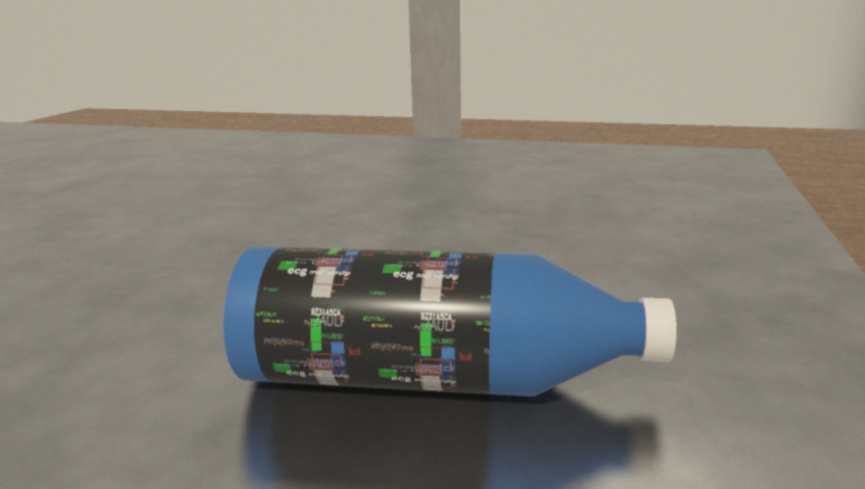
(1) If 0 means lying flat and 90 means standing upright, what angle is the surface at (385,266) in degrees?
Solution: about 16 degrees
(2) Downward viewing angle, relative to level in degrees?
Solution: about 21 degrees
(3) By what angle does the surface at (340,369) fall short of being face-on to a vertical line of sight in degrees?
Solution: about 72 degrees
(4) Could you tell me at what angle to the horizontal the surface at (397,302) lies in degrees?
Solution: about 48 degrees
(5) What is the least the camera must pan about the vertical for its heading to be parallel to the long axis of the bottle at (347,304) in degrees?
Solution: about 82 degrees
